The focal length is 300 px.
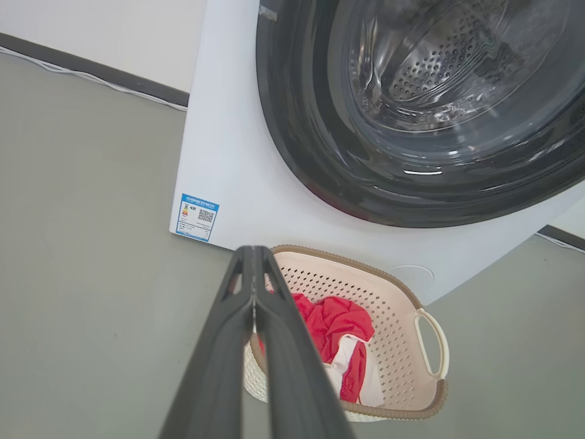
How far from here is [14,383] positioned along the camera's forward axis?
14.34 inches

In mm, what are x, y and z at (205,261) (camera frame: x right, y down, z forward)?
(-182, 87, 609)

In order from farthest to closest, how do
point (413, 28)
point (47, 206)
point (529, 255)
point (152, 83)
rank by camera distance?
point (529, 255) > point (152, 83) > point (47, 206) > point (413, 28)

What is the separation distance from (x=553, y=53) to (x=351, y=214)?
0.330 metres

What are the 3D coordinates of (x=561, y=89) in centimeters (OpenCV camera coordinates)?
(34.8, -16.8, 40.0)

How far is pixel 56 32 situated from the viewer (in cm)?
72.1

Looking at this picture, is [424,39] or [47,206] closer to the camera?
[424,39]

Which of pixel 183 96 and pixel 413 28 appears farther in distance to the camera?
pixel 183 96

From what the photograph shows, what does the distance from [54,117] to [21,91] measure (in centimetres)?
15.4

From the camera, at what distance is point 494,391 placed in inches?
26.72

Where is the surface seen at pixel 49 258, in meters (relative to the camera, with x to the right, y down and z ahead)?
(-0.440, 0.073, 0.485)

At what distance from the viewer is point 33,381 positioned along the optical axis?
1.230ft

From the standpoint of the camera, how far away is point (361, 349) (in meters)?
0.515

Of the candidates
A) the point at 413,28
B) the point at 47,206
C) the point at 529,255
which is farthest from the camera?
the point at 529,255

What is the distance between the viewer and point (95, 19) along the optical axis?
0.708m

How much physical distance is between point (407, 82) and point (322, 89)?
12.7cm

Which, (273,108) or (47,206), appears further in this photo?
(47,206)

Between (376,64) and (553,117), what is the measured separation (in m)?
0.246

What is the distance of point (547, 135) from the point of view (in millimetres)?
421

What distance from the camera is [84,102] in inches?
30.50

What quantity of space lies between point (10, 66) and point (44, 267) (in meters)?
0.746

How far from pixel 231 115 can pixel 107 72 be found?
70.9 cm

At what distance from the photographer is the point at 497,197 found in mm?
479
